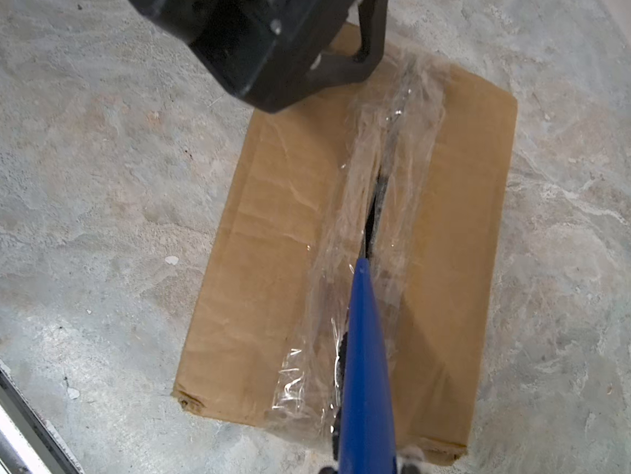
Q1. Looking from the camera, how much further away is the tabletop at (594,264) than the express box at (264,264)?
A1. Measured from the camera, the tabletop at (594,264) sits behind the express box at (264,264) by 21.3 cm.

Q2. What is the depth value of the dark slit at (375,214)?
A2. Measured from the camera, the dark slit at (375,214) is 16.9 cm away.

Q3. How far does the camera sit from the spot at pixel (314,166)?
A3. The spot at pixel (314,166) sits 17.2 cm from the camera.

Q4. From where this photo was taken, how far away is the blue cutter at (366,357)?
A4. The camera is separated from the blue cutter at (366,357) by 9.3 cm.

Q5. How long would a straight line from the tabletop at (594,264) to the dark slit at (375,214) be?
A5. Measured point to point, the tabletop at (594,264) and the dark slit at (375,214) are 34.9 cm apart.

Q6. Of the spot at pixel (530,303) and the spot at pixel (558,122), which is a longer way from the camera?
A6. Looking at the spot at pixel (530,303) and the spot at pixel (558,122), the one further back is the spot at pixel (558,122).

Q7. Say the depth of the spot at pixel (585,302).
A7. Seen from the camera, the spot at pixel (585,302) lies at a depth of 36.0 cm.

Q8. Between the spot at pixel (497,300) and the spot at pixel (173,459), which is at greater depth?
A8. Seen from the camera, of the spot at pixel (497,300) and the spot at pixel (173,459) the further one is the spot at pixel (497,300).

